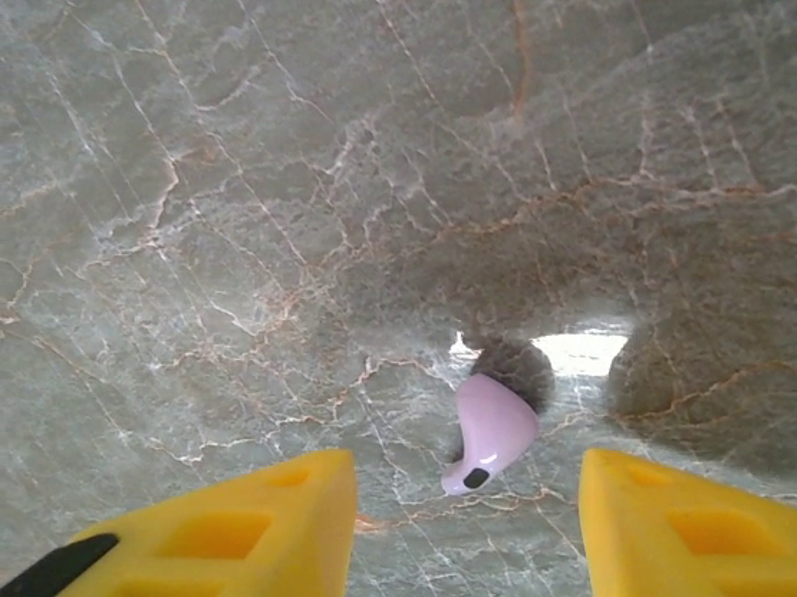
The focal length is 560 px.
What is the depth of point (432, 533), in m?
0.132
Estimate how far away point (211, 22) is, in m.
0.100
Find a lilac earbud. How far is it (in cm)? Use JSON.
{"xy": [499, 425], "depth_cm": 9.6}
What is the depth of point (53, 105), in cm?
12.4
